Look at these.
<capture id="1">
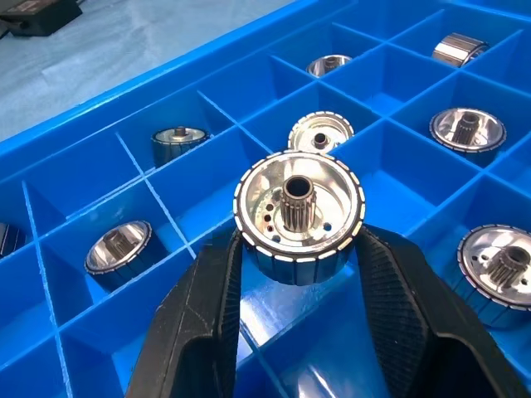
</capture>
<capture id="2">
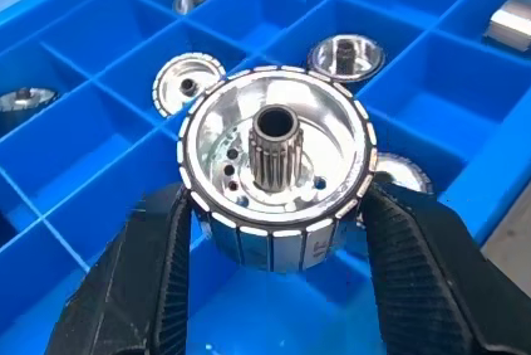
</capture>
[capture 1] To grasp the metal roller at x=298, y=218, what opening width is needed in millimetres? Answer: 35
